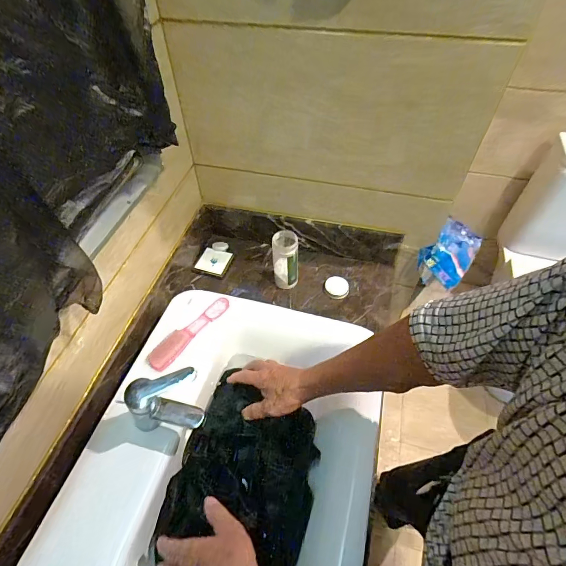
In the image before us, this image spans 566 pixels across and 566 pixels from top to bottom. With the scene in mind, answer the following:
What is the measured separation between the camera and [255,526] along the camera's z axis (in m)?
0.57

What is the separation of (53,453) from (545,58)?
153.3cm

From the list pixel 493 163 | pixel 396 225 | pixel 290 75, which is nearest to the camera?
pixel 290 75

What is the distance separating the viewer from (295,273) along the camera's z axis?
87.7cm

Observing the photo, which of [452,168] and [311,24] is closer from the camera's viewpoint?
[311,24]

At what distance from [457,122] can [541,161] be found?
841 mm

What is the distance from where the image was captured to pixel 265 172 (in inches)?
33.00

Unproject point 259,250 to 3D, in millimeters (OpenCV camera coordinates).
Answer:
(-66, -89, 980)

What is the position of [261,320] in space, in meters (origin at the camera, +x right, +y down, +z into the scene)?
(-0.045, 0.075, 0.735)

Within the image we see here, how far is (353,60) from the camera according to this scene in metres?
0.64

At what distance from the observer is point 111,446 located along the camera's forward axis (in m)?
0.59

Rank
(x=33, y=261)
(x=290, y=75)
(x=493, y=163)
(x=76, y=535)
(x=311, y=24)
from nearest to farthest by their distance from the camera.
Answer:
(x=33, y=261) → (x=76, y=535) → (x=311, y=24) → (x=290, y=75) → (x=493, y=163)

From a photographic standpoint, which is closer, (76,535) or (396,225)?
(76,535)

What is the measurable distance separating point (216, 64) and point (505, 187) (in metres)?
1.16

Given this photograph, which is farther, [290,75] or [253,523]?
[290,75]

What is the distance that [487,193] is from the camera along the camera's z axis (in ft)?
4.54

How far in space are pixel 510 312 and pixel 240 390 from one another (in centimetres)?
45.0

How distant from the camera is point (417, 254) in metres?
0.95

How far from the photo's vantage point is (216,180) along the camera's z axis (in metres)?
0.89

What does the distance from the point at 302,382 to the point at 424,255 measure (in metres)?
0.54

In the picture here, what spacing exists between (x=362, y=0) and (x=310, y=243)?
20.54 inches

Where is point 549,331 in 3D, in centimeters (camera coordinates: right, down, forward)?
(21.9, 4.0, 31.0)

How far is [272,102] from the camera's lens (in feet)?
2.42
